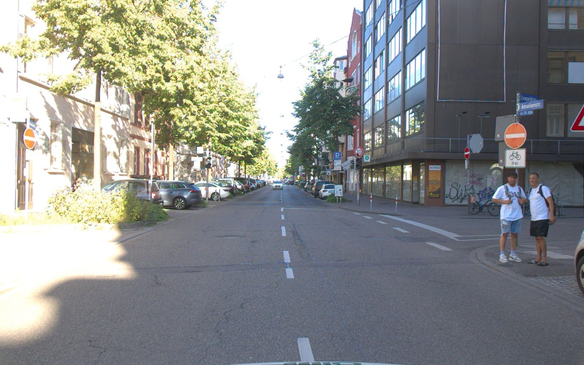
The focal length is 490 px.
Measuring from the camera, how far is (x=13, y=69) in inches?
802

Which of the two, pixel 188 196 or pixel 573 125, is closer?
pixel 573 125

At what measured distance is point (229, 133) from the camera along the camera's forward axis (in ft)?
146

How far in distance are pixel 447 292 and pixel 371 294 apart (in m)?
1.16

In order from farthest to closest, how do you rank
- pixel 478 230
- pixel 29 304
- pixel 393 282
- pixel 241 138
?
pixel 241 138
pixel 478 230
pixel 393 282
pixel 29 304

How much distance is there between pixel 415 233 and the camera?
14919 mm

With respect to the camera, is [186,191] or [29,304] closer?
[29,304]

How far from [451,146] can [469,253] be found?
19304mm

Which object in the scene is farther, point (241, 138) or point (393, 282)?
point (241, 138)

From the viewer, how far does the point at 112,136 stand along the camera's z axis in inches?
1284

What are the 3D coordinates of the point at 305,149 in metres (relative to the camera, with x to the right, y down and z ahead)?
(1.80, -4.03, 62.97)

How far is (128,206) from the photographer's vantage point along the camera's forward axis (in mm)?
16296

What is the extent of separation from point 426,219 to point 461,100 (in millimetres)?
11590

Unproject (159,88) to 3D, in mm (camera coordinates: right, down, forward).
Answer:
(-7198, -4877, 26648)

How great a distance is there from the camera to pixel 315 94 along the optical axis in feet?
130

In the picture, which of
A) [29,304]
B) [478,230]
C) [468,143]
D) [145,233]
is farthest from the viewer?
[468,143]

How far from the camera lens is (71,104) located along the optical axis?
26.0 m

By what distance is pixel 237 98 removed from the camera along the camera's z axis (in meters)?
41.5

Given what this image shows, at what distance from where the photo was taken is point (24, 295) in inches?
254

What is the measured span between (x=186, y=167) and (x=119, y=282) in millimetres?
51328

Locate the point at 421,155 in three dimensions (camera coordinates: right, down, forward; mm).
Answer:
(7571, -1519, 28632)

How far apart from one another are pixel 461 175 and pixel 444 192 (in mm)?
1425

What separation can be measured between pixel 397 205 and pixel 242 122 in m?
19.6
